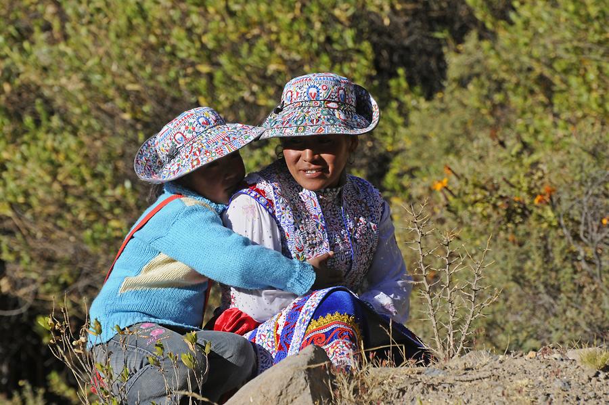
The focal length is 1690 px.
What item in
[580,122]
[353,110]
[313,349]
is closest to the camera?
[313,349]

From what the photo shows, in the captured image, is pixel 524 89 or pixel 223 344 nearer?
pixel 223 344

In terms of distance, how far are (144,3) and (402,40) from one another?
2.66m

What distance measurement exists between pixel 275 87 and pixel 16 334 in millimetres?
5355

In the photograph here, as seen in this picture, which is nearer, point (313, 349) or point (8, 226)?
point (313, 349)

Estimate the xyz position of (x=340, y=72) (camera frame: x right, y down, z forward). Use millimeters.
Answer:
(315, -1129, 14742)

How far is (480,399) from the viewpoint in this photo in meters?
5.85

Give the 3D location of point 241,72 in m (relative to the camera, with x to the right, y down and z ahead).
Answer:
(-0.56, -1.15, 14.91)

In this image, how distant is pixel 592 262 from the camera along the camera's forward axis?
10578 mm

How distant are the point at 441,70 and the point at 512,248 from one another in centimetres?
687

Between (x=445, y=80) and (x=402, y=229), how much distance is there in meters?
5.32

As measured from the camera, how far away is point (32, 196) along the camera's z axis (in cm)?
1595

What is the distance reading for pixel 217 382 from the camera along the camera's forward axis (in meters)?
6.66

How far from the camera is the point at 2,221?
1697cm

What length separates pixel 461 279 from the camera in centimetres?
1077

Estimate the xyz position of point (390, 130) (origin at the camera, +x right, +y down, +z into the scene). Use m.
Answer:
(0.80, -0.67, 15.65)

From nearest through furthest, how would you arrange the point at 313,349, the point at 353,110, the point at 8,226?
the point at 313,349, the point at 353,110, the point at 8,226

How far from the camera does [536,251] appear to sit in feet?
34.6

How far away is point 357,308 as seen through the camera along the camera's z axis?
6637 millimetres

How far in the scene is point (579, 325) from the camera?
9.78 m

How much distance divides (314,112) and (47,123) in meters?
9.60

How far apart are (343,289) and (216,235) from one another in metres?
0.55

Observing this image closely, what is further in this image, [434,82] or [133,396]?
[434,82]
